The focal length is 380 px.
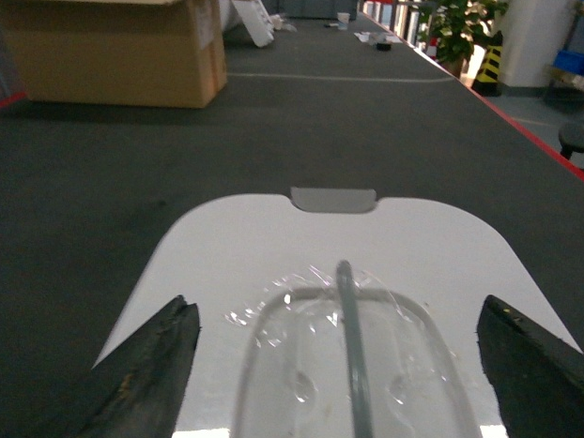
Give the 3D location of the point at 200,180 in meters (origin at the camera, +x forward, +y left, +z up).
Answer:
(0.669, 0.159, 0.067)

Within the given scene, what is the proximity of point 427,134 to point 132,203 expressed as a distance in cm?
64.0

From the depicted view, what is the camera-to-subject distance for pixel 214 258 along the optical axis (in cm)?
23.1

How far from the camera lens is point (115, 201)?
604 millimetres

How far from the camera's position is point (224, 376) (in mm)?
166

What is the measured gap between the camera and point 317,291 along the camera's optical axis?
0.209 meters

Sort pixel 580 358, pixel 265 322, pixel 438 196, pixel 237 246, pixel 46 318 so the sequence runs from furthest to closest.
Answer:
pixel 438 196
pixel 46 318
pixel 237 246
pixel 265 322
pixel 580 358

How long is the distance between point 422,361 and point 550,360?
107mm

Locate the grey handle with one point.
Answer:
(348,340)

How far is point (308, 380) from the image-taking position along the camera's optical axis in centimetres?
16.6

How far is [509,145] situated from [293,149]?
0.472 metres

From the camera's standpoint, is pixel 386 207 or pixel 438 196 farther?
pixel 438 196

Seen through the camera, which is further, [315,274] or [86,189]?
[86,189]

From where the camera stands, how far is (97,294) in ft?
1.418

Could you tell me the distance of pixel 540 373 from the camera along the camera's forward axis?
7.5 cm

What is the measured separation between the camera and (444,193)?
0.636 metres

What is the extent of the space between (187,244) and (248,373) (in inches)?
4.05

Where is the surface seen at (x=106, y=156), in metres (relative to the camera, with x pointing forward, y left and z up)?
(0.741, 0.357, 0.121)
